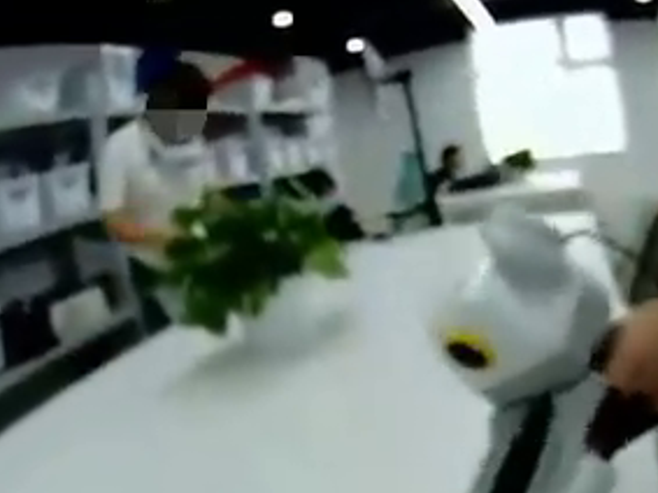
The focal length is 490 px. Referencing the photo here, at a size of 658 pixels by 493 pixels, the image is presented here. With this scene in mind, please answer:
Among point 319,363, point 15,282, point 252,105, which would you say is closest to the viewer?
point 319,363

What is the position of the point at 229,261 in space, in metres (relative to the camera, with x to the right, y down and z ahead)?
(-0.168, 0.021, 0.827)

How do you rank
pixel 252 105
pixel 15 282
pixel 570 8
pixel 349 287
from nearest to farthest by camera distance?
pixel 349 287
pixel 15 282
pixel 252 105
pixel 570 8

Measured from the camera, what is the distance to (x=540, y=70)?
4.585 meters

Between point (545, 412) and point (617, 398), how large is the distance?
43mm

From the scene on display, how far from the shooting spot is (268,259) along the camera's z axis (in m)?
0.832

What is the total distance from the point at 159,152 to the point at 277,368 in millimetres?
1081

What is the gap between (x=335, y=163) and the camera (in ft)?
16.129

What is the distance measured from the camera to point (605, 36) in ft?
13.804

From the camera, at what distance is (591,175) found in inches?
175.82

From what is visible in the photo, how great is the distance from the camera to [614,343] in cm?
21.0

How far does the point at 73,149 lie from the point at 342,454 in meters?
2.774

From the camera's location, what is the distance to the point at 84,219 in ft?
7.290

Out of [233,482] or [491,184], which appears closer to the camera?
[233,482]

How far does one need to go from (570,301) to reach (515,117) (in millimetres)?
5087

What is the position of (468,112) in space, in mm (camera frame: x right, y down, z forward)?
(1396, -1464, 4996)

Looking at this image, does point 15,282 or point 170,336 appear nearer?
point 170,336

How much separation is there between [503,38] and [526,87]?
609mm

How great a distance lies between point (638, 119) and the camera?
4.165m

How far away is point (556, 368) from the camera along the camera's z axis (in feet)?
0.628

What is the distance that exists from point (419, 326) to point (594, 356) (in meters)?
0.642

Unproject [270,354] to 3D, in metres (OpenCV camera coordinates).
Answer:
(-0.109, 0.194, 0.892)

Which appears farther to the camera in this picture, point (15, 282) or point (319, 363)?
point (15, 282)
